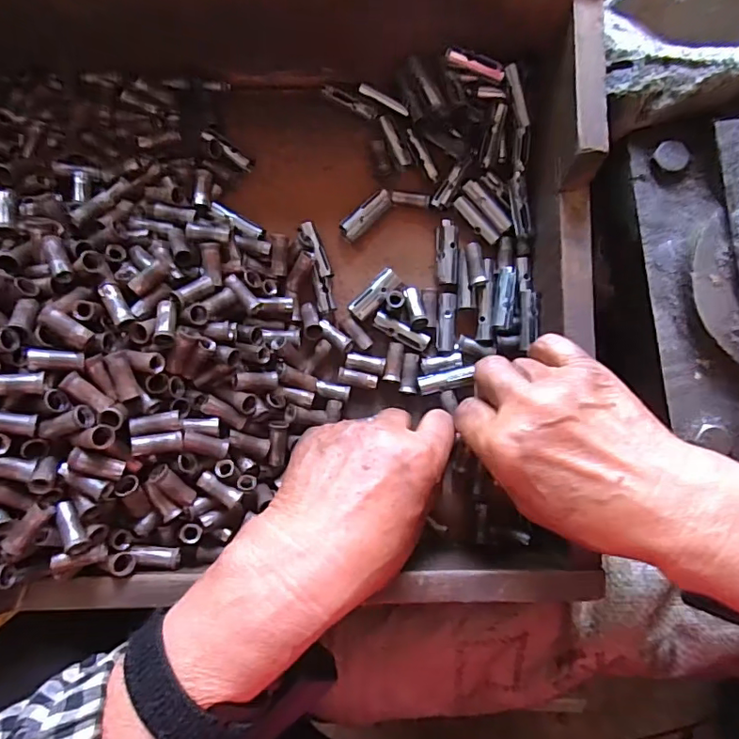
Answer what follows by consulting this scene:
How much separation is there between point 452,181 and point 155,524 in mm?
269

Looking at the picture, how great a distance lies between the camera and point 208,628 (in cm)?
22.8

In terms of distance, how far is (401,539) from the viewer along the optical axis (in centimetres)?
25.1

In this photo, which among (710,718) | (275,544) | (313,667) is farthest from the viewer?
(710,718)

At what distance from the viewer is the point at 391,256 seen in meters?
0.344

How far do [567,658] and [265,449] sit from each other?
8.44 inches

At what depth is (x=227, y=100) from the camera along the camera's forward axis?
1.152 feet

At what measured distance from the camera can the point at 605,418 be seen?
24.4 centimetres

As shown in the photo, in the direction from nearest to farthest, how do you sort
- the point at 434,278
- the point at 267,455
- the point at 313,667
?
the point at 313,667 < the point at 267,455 < the point at 434,278

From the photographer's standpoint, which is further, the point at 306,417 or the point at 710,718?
the point at 710,718

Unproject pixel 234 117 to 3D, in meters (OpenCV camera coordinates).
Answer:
(-0.089, -0.167, 0.350)

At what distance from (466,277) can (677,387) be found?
0.447 ft

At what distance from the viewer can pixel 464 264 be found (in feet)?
1.086

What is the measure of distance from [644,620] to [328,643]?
182mm

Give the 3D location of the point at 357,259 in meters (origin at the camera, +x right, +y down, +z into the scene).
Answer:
(-0.008, -0.071, 0.344)

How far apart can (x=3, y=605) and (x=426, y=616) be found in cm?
22.8

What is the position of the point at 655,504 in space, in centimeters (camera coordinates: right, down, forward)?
(12.2, 5.8, 22.6)

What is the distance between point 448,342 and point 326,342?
0.076 metres

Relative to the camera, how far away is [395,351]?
33.1 centimetres

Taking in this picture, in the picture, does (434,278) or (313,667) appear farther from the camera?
(434,278)

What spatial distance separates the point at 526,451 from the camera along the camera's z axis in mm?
241

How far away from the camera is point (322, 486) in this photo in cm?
25.6

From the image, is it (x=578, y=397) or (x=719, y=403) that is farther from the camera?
(x=719, y=403)
